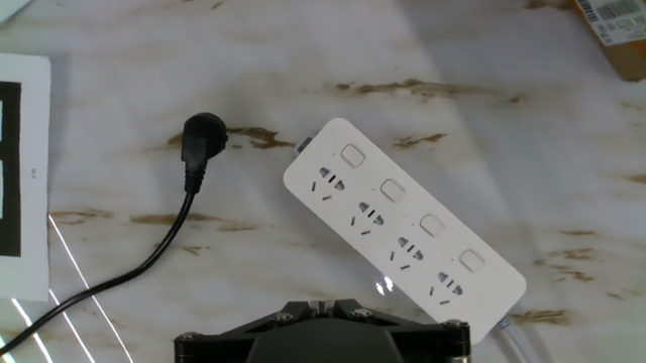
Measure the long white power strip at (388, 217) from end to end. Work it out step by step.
True span ~ 20.6 cm
Edges: (306, 145), (501, 317)
Span in the image = sqrt((501 - 306)**2 + (317 - 145)**2) = 260 px
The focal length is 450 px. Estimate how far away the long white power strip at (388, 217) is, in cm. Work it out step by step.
Distance from the camera = focal length * true span / span in the image = 450 * 20.6 / 260 = 35.7 cm
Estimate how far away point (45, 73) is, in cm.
38.4
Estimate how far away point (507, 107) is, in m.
0.383
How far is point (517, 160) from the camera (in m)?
0.385
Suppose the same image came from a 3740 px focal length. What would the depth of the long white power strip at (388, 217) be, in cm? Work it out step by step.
Distance from the camera = focal length * true span / span in the image = 3740 * 20.6 / 260 = 296.3 cm
